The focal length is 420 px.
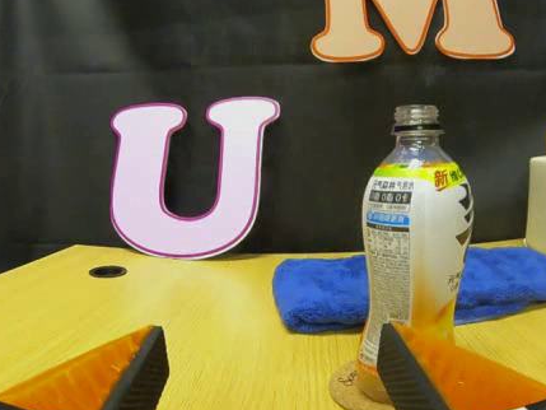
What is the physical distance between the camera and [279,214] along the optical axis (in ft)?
2.743

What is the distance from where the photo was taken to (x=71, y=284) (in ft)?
1.833

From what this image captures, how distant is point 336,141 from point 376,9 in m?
0.319

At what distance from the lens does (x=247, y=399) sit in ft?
0.941

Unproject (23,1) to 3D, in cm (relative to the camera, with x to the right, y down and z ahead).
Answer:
(-66.9, -57.9, 79.8)

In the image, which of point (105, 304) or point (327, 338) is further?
point (105, 304)

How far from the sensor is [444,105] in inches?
28.72

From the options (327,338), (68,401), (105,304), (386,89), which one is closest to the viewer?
(68,401)

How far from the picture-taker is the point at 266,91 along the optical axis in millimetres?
792

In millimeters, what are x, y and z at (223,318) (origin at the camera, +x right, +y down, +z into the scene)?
(-57, 152, 457)

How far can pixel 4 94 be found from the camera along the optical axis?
826mm

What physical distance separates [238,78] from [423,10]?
41.5 cm

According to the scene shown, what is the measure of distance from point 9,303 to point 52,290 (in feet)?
0.258

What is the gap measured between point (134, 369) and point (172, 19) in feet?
2.881

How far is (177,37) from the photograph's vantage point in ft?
2.634

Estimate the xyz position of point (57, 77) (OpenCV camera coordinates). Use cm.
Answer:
(-52.4, -33.4, 83.9)

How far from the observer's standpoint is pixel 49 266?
0.653m

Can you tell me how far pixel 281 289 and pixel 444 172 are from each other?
32.3cm

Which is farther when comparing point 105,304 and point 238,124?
point 238,124

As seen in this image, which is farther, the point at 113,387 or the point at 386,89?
the point at 386,89

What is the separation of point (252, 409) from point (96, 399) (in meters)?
0.214

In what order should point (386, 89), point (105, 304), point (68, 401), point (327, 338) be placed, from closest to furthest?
point (68, 401) < point (327, 338) < point (105, 304) < point (386, 89)

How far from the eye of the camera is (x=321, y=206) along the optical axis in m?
0.823
